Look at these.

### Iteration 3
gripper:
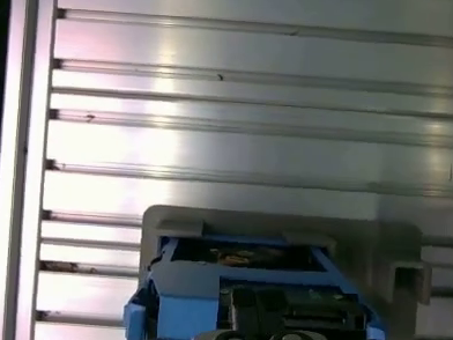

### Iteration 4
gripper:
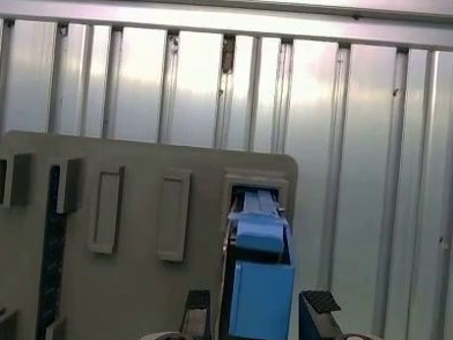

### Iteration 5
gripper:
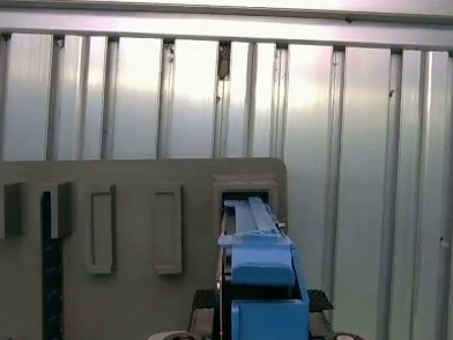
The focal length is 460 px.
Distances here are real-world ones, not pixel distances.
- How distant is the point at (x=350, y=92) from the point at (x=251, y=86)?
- 6.9 centimetres or so.
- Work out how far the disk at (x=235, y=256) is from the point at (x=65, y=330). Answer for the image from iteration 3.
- About 16.8 centimetres.
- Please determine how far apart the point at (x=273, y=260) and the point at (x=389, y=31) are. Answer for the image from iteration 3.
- Just about 20.4 centimetres.
